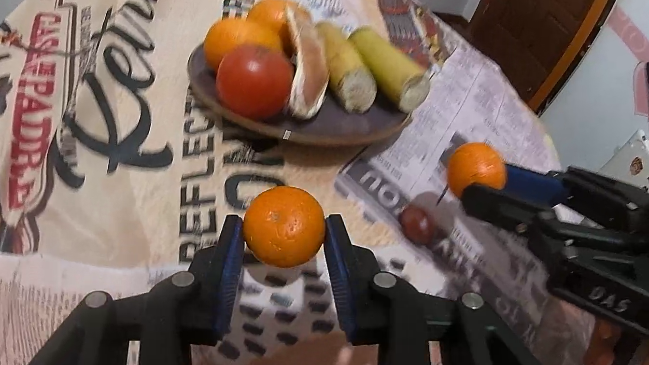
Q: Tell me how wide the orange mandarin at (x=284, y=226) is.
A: 32 mm
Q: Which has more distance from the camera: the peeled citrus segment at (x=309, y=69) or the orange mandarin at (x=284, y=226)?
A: the peeled citrus segment
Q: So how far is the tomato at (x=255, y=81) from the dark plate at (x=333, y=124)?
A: 76 mm
